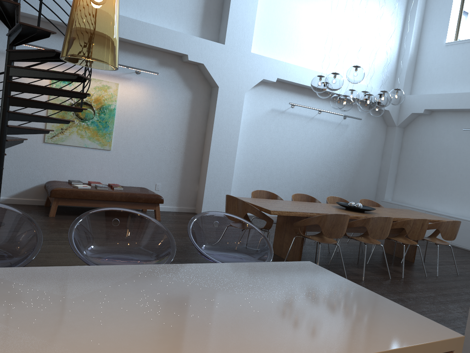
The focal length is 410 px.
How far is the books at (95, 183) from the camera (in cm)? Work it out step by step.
Edge pixels: (87, 183), (102, 184)
Physical size ≈ 25.1 cm
Size in pixels = sqrt((102 - 87)^2 + (184 - 183)^2) = 15 px
Depth = focal length * physical size / size in pixels = 410 * 25.1 / 15 = 686.1 cm
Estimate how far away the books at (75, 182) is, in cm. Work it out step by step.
Edge pixels: (68, 181), (83, 182)
Physical size ≈ 25.1 cm
Size in pixels = sqrt((83 - 68)^2 + (182 - 181)^2) = 15 px
Depth = focal length * physical size / size in pixels = 410 * 25.1 / 15 = 686.1 cm
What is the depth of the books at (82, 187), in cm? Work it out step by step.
Edge pixels: (73, 186), (91, 187)
Physical size ≈ 28.4 cm
Size in pixels = sqrt((91 - 73)^2 + (187 - 186)^2) = 18 px
Depth = focal length * physical size / size in pixels = 410 * 28.4 / 18 = 646.9 cm
